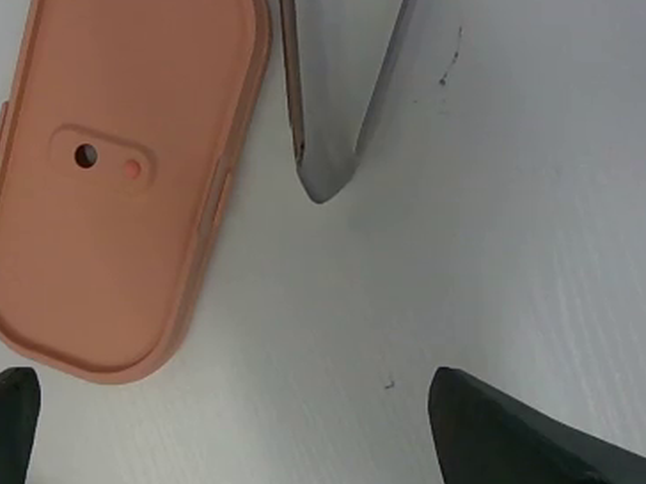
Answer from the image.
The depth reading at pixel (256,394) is 0.29 metres.
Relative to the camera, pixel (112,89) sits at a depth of 0.28 metres.
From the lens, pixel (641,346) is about 0.28 metres away.
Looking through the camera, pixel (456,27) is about 0.28 metres away.
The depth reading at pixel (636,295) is 0.28 metres.
